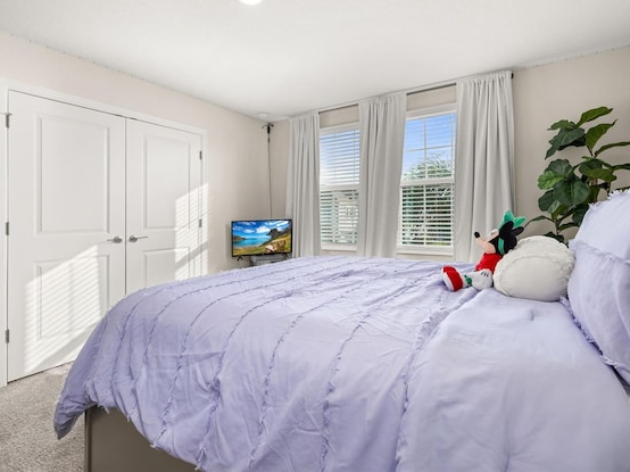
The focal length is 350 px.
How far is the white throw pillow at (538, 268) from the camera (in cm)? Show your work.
Edge pixels: (495, 268), (573, 268)
True span ≈ 29.2 cm
Apparent span = 573 − 495 = 78 px
Distance = focal length × true span ÷ apparent span = 350 × 29.2 ÷ 78 = 131.0 cm
